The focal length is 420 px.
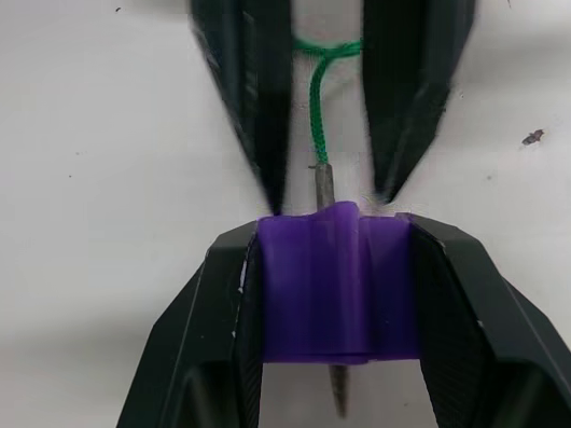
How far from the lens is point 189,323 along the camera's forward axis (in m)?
0.07

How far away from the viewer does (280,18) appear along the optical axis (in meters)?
0.08

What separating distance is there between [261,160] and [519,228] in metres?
0.07

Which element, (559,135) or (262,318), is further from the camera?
(559,135)

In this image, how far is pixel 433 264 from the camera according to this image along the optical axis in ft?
0.24

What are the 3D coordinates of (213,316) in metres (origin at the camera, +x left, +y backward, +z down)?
(0.011, -0.065, 0.016)

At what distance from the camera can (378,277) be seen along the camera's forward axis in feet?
0.28

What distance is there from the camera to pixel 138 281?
0.10m

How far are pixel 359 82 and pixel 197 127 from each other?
4.5 centimetres

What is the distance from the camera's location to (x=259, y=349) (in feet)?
0.25

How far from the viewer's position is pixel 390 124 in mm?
84

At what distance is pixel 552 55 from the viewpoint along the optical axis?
0.12 m

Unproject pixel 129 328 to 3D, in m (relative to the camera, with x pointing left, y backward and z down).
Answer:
(0.036, -0.099, 0.027)

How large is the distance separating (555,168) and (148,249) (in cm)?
10.9

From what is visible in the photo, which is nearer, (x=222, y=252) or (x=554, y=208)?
(x=222, y=252)

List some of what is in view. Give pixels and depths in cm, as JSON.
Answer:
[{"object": "purple block", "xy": [336, 284], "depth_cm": 8.1}]

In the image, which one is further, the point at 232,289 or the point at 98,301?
the point at 98,301
